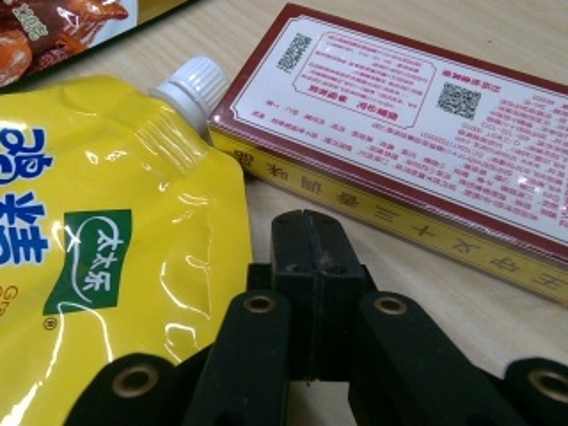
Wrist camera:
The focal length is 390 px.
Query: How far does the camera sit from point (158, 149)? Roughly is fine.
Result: 120 millimetres
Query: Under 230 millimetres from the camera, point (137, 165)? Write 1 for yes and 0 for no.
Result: 1
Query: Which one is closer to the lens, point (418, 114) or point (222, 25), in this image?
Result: point (418, 114)
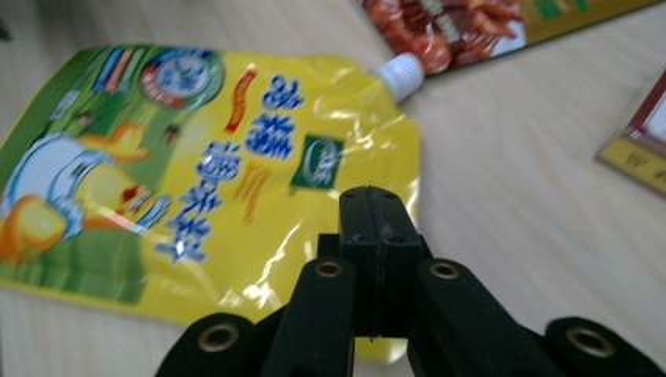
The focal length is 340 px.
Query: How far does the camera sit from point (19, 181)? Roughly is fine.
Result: 150 millimetres
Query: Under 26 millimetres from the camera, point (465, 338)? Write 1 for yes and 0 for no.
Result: 0
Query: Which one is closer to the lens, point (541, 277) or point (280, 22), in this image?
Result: point (541, 277)
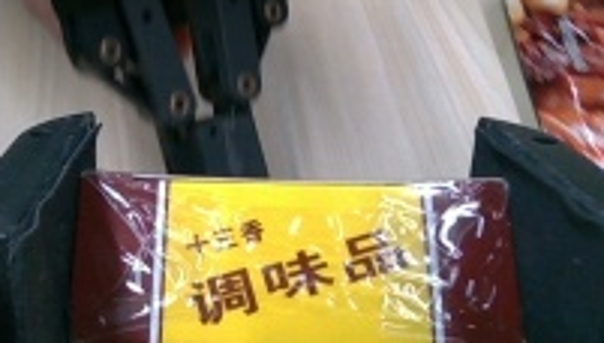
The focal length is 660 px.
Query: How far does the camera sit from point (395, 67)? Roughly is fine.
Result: 260 millimetres
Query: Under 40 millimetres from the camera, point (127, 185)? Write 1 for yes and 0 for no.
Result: 0
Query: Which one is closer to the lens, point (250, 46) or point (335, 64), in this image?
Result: point (250, 46)
